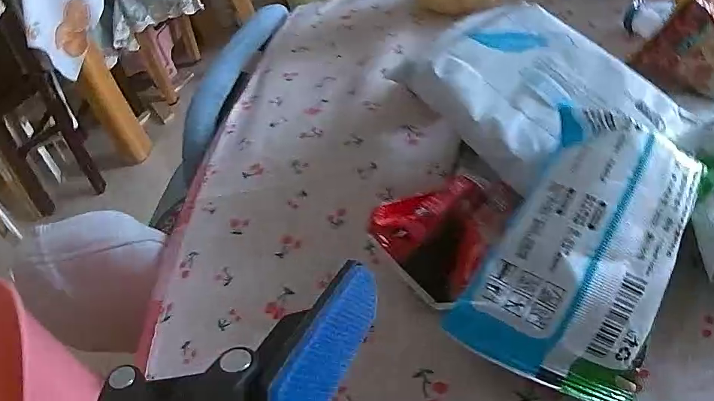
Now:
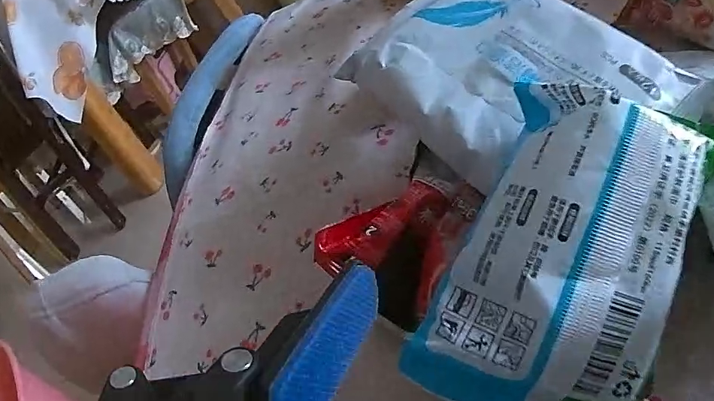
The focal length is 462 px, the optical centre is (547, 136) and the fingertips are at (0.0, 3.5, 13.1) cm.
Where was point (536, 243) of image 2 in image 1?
[571, 229]
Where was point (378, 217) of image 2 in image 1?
[428, 201]
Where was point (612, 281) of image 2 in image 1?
[625, 265]
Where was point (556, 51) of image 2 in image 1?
[585, 84]
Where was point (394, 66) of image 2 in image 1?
[449, 77]
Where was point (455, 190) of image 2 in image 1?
[491, 187]
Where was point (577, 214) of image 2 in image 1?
[604, 210]
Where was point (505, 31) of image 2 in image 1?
[543, 60]
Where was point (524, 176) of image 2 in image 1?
[564, 177]
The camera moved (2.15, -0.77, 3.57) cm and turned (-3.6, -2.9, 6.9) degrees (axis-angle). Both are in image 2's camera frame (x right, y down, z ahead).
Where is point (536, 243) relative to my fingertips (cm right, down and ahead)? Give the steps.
In image 1: (571, 229)
Lens distortion: small
Corrected for the turn = (571, 229) rotated by (3.6, 2.9, -6.9) degrees = (603, 195)
Shift in x = 603 - 536 = 67 px
Pixels from centre = 603 - 547 = 56 px
Depth = (focal length · move right - pixels from centre · move ahead) / shift = (462 · 2.15 - 56 · 3.57) / 67 = (993.3 - 199.92) / 67 = 793.38 / 67 = 11.8 cm
Right of the camera = (x - centre x) · depth / focal length = (536 - 547) · 11.8 / 462 = -0.3 cm
Down from the camera = (y - centre y) · depth / focal length = (243 - 136) · 11.8 / 462 = 2.7 cm
Offset = (right, down, depth) - fingertips = (-0.3, 2.7, 11.8) - (0.0, 3.5, 13.1) = (-0.3, -0.8, -1.3) cm
Between the fingers? yes
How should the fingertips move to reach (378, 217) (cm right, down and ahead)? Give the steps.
In image 1: (428, 201)
Lens distortion: too large to triangulate
Depth ≈ 14.8 cm
Right of the camera ≈ -5.7 cm
Down from the camera ≈ 2.7 cm
Offset = (right, down, depth) - fingertips = (-5.7, 2.7, 14.8) - (0.0, 3.5, 13.1) = (-5.7, -0.8, 1.7) cm
Between the fingers? no
